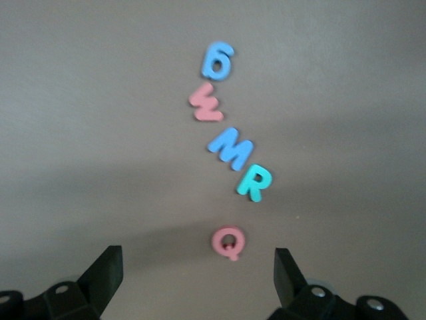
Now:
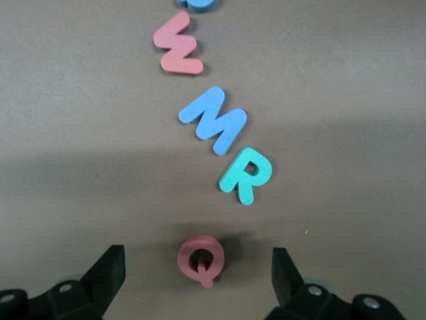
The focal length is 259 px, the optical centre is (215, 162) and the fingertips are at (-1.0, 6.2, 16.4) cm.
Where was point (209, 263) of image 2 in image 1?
[233, 243]
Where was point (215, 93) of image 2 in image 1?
[231, 131]
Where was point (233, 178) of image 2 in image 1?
[246, 185]
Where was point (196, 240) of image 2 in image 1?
[224, 228]
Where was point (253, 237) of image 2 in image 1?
[262, 222]
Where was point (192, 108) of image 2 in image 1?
[216, 142]
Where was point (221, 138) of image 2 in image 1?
[236, 159]
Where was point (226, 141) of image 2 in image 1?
[240, 161]
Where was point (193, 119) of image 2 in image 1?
[217, 149]
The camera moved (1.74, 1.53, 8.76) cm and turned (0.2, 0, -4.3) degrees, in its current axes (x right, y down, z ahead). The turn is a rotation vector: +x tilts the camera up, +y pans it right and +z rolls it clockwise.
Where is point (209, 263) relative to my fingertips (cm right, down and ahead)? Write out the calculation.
In image 1: (233, 243)
Lens distortion: small
Corrected for the turn = (233, 243) rotated by (-0.2, 0, 4.3) degrees = (227, 245)
Shift in x = 227 - 209 = 18 px
Pixels from centre = 227 - 215 = 12 px
Depth = (focal length · move right - pixels from centre · move ahead) / shift = (259 · 1.74 - 12 · 8.76) / 18 = (450.66 - 105.12) / 18 = 345.54 / 18 = 19.2 cm
Right of the camera = (x - centre x) · depth / focal length = (209 - 215) · 19.2 / 259 = -0.4 cm
Down from the camera = (y - centre y) · depth / focal length = (263 - 162) · 19.2 / 259 = 7.5 cm
From the fingertips = (right, down, depth) - fingertips = (-0.4, 7.5, 19.2) - (-1.0, 6.2, 16.4) = (0.6, 1.3, 2.8) cm
Would closing now pinch that exact spot? no
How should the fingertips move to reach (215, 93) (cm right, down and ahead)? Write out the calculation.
In image 1: (231, 131)
Lens distortion: small
Corrected for the turn = (231, 131) rotated by (-0.2, 0, 4.3) degrees = (233, 133)
Shift in y = 133 - 93 = 40 px
Pixels from centre = 133 - 162 = -29 px
Depth = (focal length · move down - pixels from centre · move ahead) / shift = (259 · 1.53 - (-29) · 8.76) / 40 = (396.27 - (-254.04)) / 40 = 650.31 / 40 = 16.3 cm
Right of the camera = (x - centre x) · depth / focal length = (215 - 215) · 16.3 / 259 = 0.0 cm
Down from the camera = (y - centre y) · depth / focal length = (93 - 162) · 16.3 / 259 = -4.3 cm
From the fingertips = (right, down, depth) - fingertips = (0.0, -4.3, 16.3) - (-1.0, 6.2, 16.4) = (1.0, -10.5, -0.1) cm
Would closing now pinch that exact spot? no
